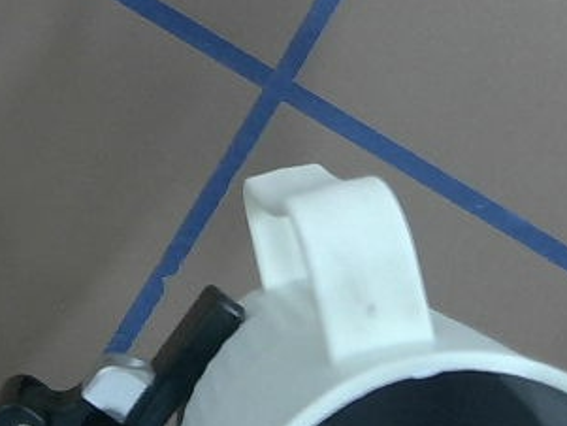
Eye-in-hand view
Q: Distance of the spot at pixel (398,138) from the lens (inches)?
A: The camera is 16.0 inches from the spot at pixel (398,138).
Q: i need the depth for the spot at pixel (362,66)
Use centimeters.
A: Close to 39.9 centimeters.
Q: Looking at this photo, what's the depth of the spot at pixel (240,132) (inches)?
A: 15.6 inches or so.
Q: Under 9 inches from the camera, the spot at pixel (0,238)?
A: no
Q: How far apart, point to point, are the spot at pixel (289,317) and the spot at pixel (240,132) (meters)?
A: About 0.208 meters, straight-line.
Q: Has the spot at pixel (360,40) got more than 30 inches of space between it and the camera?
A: no
